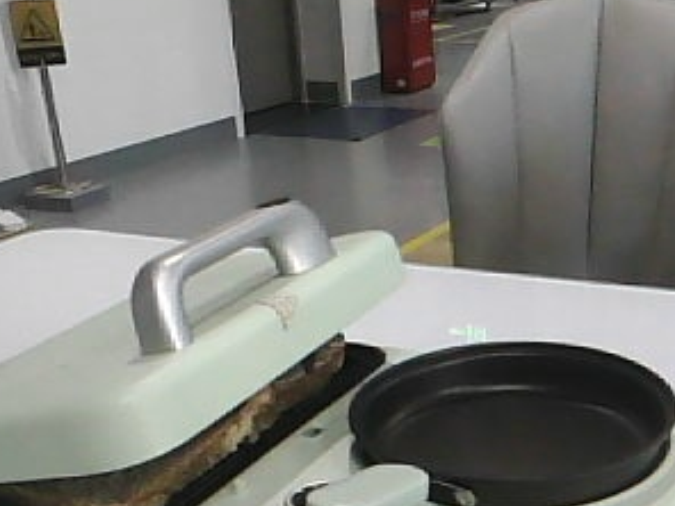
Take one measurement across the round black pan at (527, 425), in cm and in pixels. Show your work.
Actual size ≈ 15.6 cm
Edges: (352, 426), (673, 426)
Size in the image = 673 - 352 = 321 px
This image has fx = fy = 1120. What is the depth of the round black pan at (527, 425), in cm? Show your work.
Depth = focal length × actual size / size in the image = 1120 × 15.6 / 321 = 54.4 cm
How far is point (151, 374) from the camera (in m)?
0.465
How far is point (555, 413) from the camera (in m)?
0.596
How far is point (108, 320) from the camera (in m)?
0.592
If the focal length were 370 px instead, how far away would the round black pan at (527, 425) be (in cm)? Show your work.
Depth = focal length × actual size / size in the image = 370 × 15.6 / 321 = 18.0 cm
